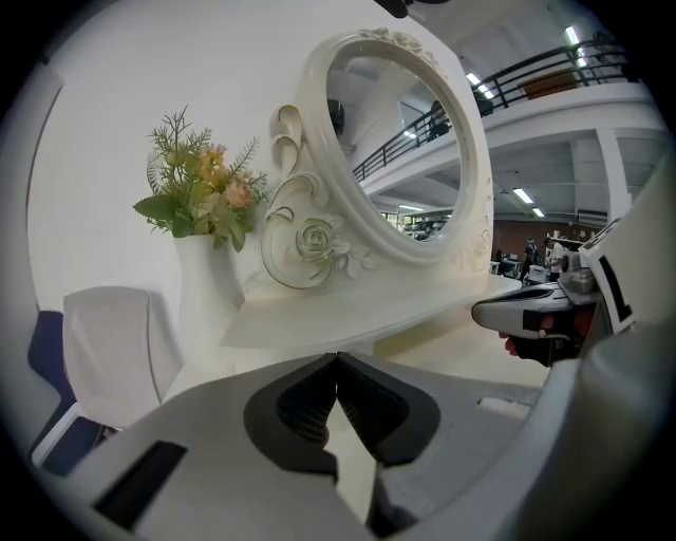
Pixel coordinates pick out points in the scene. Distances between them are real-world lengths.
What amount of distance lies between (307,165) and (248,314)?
0.789 ft

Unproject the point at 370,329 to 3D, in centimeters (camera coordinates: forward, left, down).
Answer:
(16.8, -3.7, 6.4)

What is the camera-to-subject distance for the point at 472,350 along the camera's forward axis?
231 millimetres

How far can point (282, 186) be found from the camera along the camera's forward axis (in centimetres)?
21.8

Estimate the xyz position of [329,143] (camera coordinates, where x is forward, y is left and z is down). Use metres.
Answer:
(0.215, 0.012, -0.205)

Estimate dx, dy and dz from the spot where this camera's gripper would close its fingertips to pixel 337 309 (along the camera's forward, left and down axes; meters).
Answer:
(0.120, 0.007, 0.003)

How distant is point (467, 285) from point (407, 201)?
343.1 centimetres

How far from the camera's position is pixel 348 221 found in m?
0.26

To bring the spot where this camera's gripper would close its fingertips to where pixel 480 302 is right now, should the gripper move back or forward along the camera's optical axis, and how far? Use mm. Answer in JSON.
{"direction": "forward", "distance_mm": 34}

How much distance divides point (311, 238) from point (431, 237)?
0.29 m

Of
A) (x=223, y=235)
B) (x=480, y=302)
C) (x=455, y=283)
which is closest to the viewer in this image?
(x=480, y=302)

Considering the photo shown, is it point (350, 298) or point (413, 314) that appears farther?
point (350, 298)

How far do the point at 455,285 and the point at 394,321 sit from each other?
265 millimetres

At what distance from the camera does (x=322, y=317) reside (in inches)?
7.99

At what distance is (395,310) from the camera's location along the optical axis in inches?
8.57

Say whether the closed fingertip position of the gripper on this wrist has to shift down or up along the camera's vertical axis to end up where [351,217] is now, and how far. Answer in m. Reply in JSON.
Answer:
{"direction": "up", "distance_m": 0.143}

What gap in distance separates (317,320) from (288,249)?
4.50 inches

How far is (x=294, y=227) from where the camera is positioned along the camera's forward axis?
0.776 ft

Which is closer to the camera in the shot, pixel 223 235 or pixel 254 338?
pixel 254 338

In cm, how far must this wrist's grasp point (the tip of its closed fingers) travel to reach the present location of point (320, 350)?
4.5

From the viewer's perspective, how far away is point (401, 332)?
12.05 inches

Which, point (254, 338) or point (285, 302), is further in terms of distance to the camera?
point (285, 302)

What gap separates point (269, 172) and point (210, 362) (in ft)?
0.99

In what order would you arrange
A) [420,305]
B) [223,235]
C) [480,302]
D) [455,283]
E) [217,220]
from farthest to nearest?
[455,283] > [420,305] > [223,235] > [217,220] > [480,302]

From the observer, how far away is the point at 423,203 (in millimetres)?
3111

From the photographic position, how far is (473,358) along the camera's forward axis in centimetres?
21.0

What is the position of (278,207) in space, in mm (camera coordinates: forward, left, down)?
(224, 88, -96)
